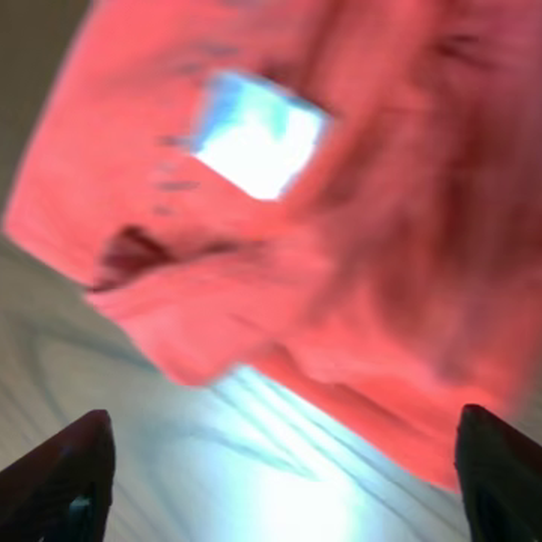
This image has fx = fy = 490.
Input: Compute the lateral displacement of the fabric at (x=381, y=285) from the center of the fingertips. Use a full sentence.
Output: Relative to the jaws, the side-to-side position of the fabric at (x=381, y=285) is 1.4 in to the right.
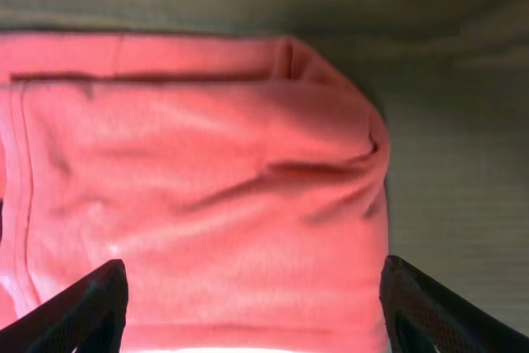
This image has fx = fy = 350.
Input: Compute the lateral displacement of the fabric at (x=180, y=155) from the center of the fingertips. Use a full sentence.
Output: Relative to the jaws, the side-to-side position of the fabric at (x=180, y=155) is 1.6 in to the left.
